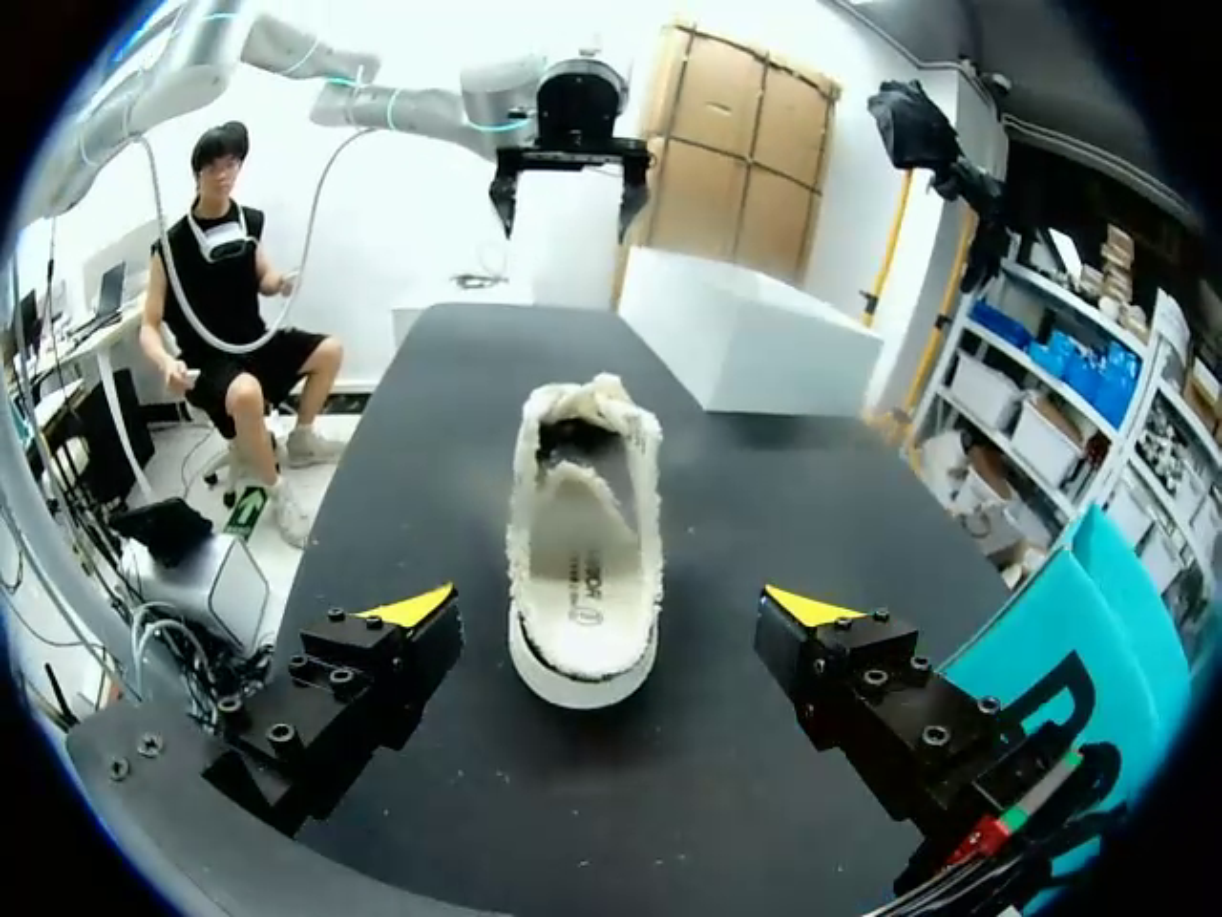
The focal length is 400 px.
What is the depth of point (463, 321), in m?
0.60
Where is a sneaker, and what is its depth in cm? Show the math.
Location: (583, 543)
Opposite edges: (506, 543), (659, 540)
Apparent span = √((659 − 506)² + (543 − 540)²) = 153 px
Actual span ≈ 8.0 cm
Distance = focal length × actual span / apparent span = 400 × 8.0 / 153 = 20.9 cm
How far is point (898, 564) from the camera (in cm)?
30.0
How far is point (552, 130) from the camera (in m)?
0.27
